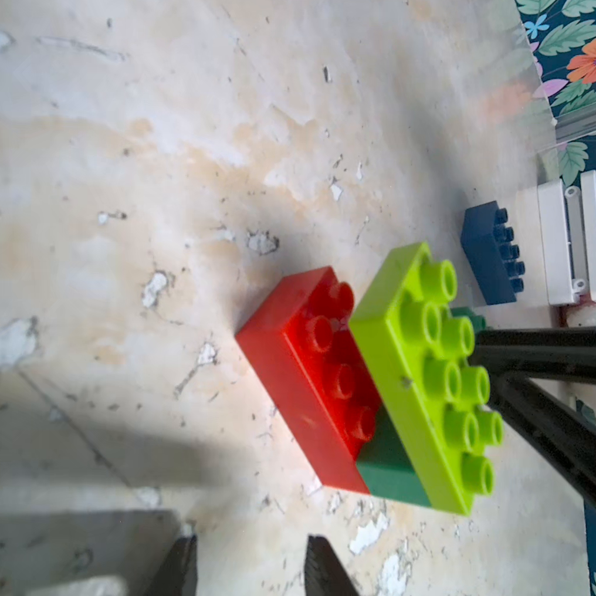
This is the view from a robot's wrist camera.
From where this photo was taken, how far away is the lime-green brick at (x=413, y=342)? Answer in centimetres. 8.7 cm
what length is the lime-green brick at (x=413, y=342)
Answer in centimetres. 6.4 cm
